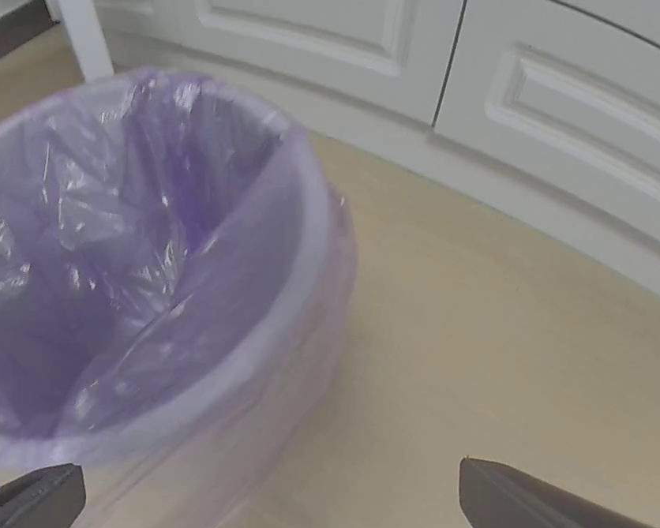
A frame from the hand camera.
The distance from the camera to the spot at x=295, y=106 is 22 inches.
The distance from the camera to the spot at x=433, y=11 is 15 inches.
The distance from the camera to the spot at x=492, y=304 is 17 inches.
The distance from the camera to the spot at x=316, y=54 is 19 inches.
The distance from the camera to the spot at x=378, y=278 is 18 inches.
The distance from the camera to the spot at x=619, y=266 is 18 inches.
